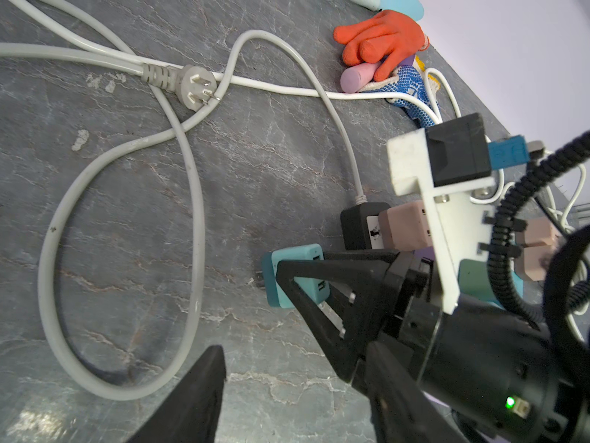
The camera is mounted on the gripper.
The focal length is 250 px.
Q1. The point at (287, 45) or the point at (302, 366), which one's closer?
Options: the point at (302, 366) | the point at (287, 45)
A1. the point at (302, 366)

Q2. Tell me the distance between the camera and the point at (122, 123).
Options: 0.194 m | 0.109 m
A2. 0.194 m

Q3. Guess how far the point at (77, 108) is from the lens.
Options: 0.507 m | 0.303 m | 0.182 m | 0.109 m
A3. 0.182 m

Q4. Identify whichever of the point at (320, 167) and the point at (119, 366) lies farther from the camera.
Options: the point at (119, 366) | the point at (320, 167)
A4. the point at (320, 167)

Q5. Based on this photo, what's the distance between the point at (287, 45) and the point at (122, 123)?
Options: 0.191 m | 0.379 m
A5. 0.191 m

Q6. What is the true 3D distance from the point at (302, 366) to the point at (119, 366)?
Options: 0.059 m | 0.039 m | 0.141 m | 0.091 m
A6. 0.141 m

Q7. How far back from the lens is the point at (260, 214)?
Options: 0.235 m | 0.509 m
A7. 0.235 m

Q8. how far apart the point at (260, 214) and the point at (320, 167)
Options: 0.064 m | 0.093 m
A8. 0.093 m

